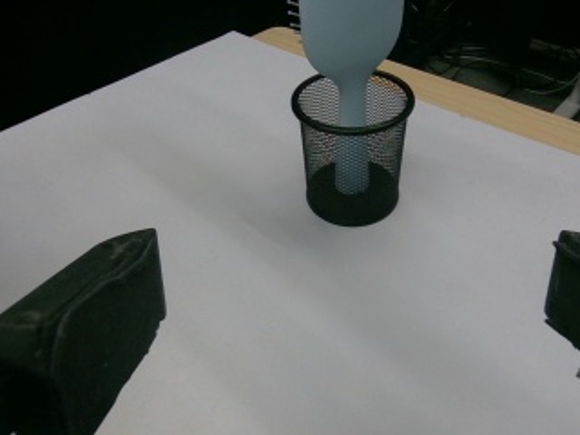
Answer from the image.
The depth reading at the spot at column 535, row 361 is 23.6 centimetres.
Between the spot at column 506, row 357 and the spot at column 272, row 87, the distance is 39.6 centimetres.
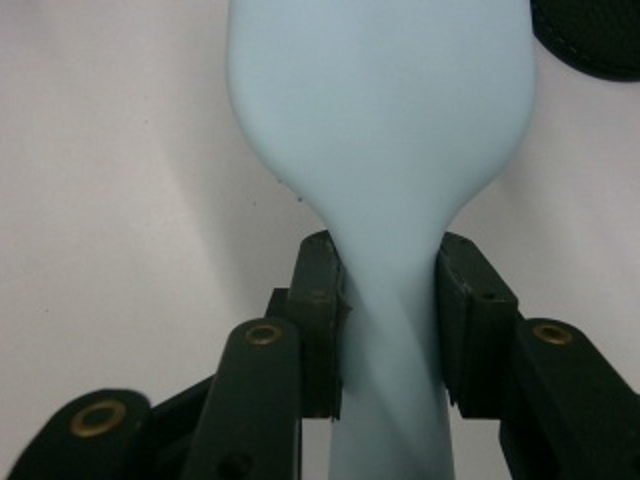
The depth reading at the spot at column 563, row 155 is 15.6 centimetres.
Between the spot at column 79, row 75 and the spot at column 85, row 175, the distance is 3.9 centimetres.
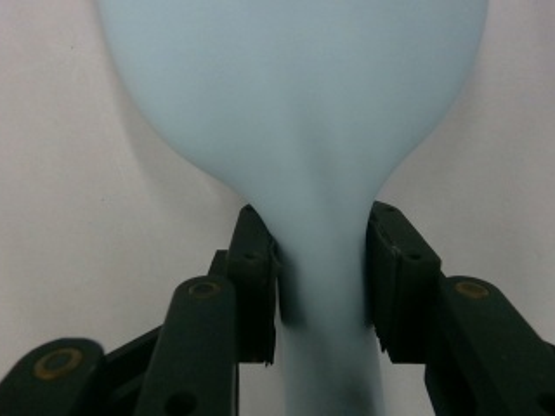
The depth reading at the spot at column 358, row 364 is 7.5 centimetres.
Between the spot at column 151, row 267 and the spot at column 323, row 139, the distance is 7.2 centimetres.
